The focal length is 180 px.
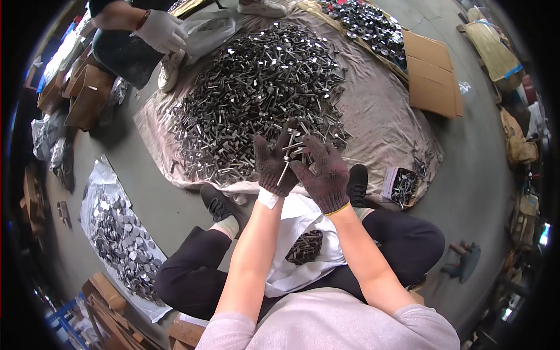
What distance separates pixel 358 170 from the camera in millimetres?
622

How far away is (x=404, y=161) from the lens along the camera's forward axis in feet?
2.206

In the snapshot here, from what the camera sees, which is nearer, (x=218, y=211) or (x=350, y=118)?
(x=218, y=211)

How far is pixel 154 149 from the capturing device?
2.113ft

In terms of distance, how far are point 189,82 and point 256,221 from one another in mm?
703

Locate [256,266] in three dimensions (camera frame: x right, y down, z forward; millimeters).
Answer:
(-50, 168, 308)

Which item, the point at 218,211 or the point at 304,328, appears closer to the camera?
the point at 304,328

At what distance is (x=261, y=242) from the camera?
1.093 feet

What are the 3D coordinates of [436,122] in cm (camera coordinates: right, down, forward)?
(80.5, -29.1, 64.1)

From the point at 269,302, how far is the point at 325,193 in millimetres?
284

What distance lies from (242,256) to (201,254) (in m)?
0.117

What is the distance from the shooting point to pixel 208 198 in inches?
24.11

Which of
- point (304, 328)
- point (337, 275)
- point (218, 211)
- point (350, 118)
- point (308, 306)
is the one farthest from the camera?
point (350, 118)

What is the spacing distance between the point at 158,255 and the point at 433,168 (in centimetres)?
146.2

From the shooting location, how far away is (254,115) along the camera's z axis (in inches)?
22.92

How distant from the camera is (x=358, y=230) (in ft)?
1.021

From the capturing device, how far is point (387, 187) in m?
0.634

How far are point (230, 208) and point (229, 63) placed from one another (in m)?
0.563

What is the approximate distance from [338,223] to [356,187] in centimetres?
33.5

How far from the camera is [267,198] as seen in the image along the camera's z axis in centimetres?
36.5

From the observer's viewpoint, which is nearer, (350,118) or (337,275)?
(337,275)

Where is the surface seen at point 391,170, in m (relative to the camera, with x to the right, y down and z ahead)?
(0.451, -0.029, 0.645)

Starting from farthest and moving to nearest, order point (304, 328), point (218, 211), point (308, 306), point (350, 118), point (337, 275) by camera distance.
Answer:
point (350, 118)
point (218, 211)
point (337, 275)
point (308, 306)
point (304, 328)
